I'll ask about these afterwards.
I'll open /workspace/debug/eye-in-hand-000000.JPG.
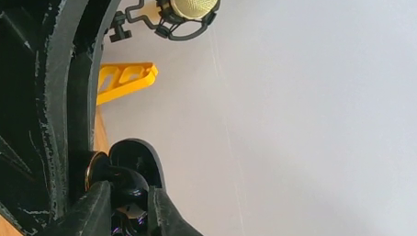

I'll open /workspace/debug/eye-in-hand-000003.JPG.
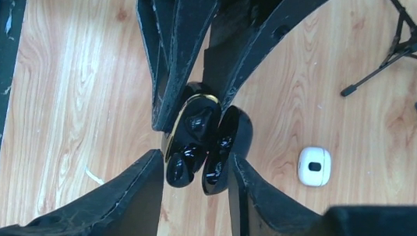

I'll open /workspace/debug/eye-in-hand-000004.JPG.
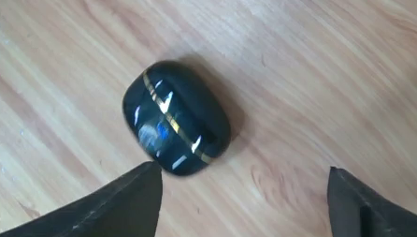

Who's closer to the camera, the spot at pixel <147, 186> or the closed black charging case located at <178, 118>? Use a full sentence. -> Of the spot at pixel <147, 186> and the closed black charging case located at <178, 118>, the lower depth value goes to the spot at pixel <147, 186>.
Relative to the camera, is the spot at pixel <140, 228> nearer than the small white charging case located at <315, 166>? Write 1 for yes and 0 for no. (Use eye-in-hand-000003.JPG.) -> 1
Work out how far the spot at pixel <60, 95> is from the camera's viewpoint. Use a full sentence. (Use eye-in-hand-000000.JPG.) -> Measured from the camera, the spot at pixel <60, 95> is 12.2 centimeters away.
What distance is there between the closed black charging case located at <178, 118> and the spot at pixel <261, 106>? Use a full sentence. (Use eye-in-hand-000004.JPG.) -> Going straight from the closed black charging case located at <178, 118> to the spot at pixel <261, 106> covers 3.8 centimeters.
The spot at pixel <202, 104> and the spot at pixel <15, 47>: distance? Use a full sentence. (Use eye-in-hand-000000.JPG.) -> Measured point to point, the spot at pixel <202, 104> and the spot at pixel <15, 47> are 54.2 centimeters apart.
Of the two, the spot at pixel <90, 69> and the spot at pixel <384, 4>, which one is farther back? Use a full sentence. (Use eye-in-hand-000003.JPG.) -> Comparing the spot at pixel <90, 69> with the spot at pixel <384, 4>, the object at greater depth is the spot at pixel <384, 4>.
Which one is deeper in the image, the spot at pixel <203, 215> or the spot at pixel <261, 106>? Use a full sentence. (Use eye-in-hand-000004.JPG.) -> As for the spot at pixel <261, 106> and the spot at pixel <203, 215>, the farther away is the spot at pixel <203, 215>.
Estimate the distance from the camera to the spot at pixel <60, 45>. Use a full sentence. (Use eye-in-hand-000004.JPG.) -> The depth at the spot at pixel <60, 45> is 23.6 centimeters.
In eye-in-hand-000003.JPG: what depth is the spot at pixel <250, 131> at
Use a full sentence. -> The spot at pixel <250, 131> lies at roughly 17.2 centimeters from the camera.
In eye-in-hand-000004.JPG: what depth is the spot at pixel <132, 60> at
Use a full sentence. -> Along the camera's viewing axis, the spot at pixel <132, 60> is 21.4 centimeters out.
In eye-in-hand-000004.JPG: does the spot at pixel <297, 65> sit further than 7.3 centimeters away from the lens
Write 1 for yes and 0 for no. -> 1
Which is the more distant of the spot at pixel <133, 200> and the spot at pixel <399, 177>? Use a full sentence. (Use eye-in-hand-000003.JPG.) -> Checking the spot at pixel <133, 200> against the spot at pixel <399, 177>, the farther from the camera turns out to be the spot at pixel <399, 177>.
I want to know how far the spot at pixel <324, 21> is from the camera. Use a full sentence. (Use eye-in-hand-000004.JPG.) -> The spot at pixel <324, 21> appears at a camera distance of 16.1 centimeters.
